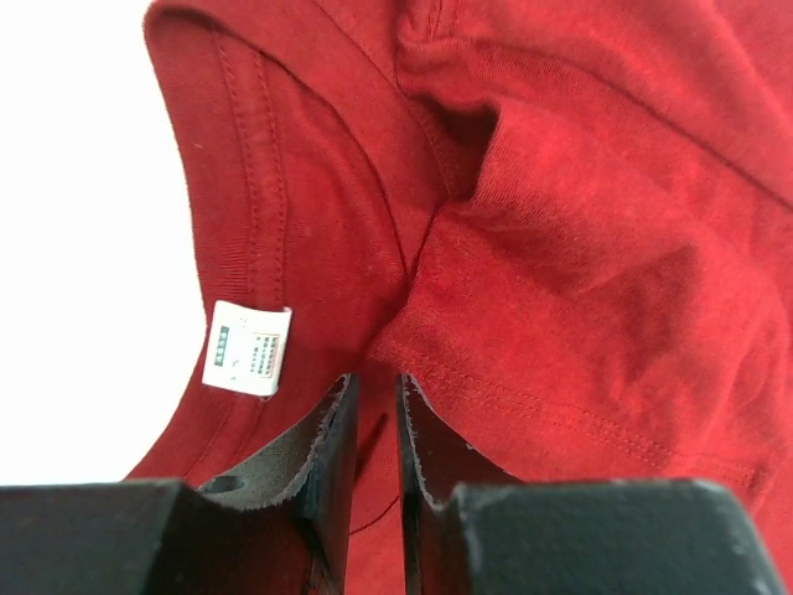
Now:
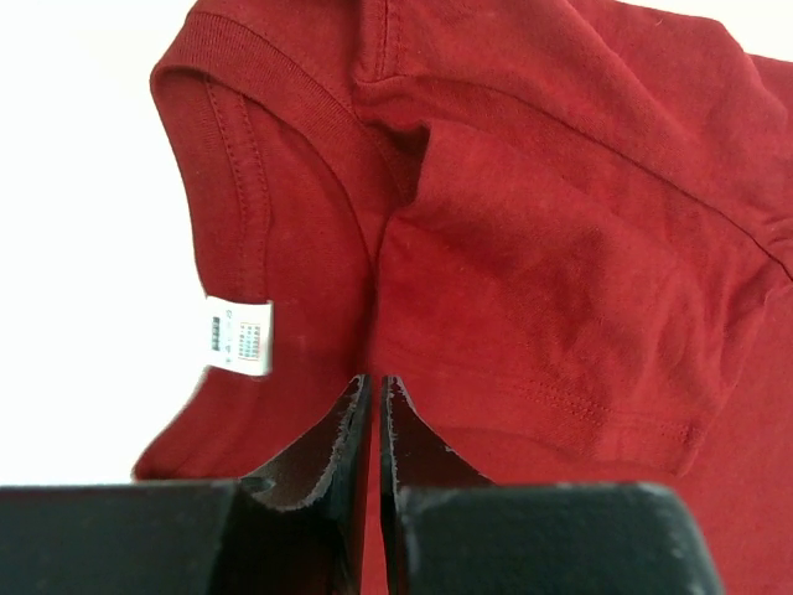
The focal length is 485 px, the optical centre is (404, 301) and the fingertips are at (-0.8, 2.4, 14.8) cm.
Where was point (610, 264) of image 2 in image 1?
[700, 287]
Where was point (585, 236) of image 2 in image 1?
[675, 251]
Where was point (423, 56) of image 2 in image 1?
[487, 13]
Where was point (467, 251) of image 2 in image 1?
[526, 257]
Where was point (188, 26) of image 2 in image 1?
out of view
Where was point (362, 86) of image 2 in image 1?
[409, 47]
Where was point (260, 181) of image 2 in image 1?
[276, 161]
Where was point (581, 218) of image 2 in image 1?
[672, 230]
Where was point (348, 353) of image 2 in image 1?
[372, 368]
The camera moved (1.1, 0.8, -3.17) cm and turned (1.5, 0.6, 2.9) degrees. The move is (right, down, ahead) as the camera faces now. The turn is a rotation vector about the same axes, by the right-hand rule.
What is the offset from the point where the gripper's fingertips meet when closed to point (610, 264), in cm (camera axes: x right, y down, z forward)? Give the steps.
Match in image 1: (700, 287)
Lens distortion: small
With the camera's turn undone = (700, 287) rotated by (-1.5, -0.6, -2.9) degrees = (692, 285)
Parallax in x = 692 - 610 = 82 px
Pixels from centre = 692 - 404 = 288 px
Depth = (focal length * move right - pixels from centre * move ahead) / parallax = (485 * 1.1 - 288 * (-3.17)) / 82 = (533.5 - (-912.96)) / 82 = 1446.46 / 82 = 17.6 cm
Right of the camera = (x - centre x) * depth / focal length = (610 - 404) * 17.6 / 485 = 7.5 cm
Down from the camera = (y - centre y) * depth / focal length = (264 - 301) * 17.6 / 485 = -1.3 cm
From the fingertips = (right, down, depth) - fingertips = (7.5, -1.3, 17.6) - (-0.8, 2.4, 14.8) = (8.3, -3.7, 2.8) cm
Is that point where the fingertips would close? no
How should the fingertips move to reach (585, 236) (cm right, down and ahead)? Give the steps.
Match in image 1: (675, 251)
Lens distortion: small
With the camera's turn undone = (675, 251) rotated by (-1.5, -0.6, -2.9) degrees = (665, 251)
Parallax in x = 665 - 585 = 80 px
Pixels from centre = 665 - 404 = 261 px
Depth = (focal length * move right - pixels from centre * move ahead) / parallax = (485 * 1.1 - 261 * (-3.17)) / 80 = (533.5 - (-827.37)) / 80 = 1360.87 / 80 = 17.0 cm
Right of the camera = (x - centre x) * depth / focal length = (585 - 404) * 17.0 / 485 = 6.3 cm
Down from the camera = (y - centre y) * depth / focal length = (236 - 301) * 17.0 / 485 = -2.3 cm
From the fingertips = (right, down, depth) - fingertips = (6.3, -2.3, 17.0) - (-0.8, 2.4, 14.8) = (7.1, -4.7, 2.2) cm
Is that point where the fingertips would close? no
